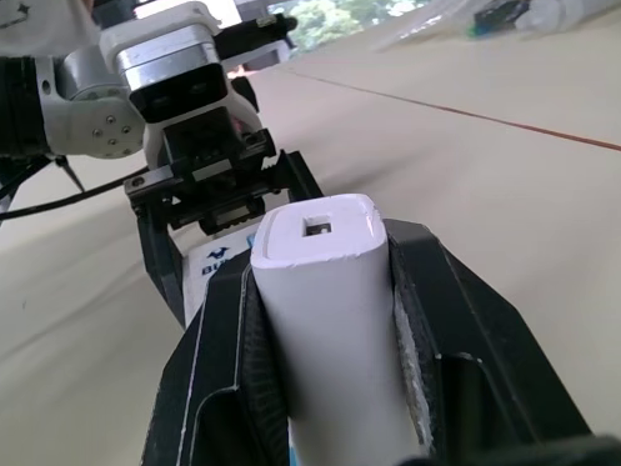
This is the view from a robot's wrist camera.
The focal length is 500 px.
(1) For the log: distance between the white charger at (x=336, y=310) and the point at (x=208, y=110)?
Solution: 178 mm.
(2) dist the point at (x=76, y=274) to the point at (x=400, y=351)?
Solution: 316 mm.
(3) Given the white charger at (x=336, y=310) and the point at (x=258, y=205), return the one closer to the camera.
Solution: The white charger at (x=336, y=310).
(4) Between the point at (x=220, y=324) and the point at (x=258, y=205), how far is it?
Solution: 193 mm.
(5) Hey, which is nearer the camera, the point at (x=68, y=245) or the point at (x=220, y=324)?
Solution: The point at (x=220, y=324).
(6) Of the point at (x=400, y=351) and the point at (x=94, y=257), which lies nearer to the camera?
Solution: The point at (x=400, y=351).
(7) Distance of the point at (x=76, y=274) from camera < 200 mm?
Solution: No.
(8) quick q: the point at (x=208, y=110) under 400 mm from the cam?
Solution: Yes.
